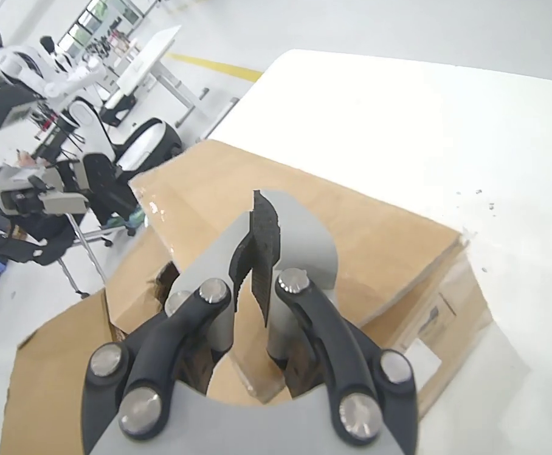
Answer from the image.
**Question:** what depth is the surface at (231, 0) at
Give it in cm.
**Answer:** 378.9 cm

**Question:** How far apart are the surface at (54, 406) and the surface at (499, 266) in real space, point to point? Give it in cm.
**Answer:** 40.8 cm

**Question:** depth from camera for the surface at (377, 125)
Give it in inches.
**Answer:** 16.5 in

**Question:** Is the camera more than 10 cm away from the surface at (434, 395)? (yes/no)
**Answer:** Yes

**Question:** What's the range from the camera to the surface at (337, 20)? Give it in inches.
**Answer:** 72.9 in

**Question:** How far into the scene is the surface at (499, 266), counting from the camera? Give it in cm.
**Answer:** 26.0 cm

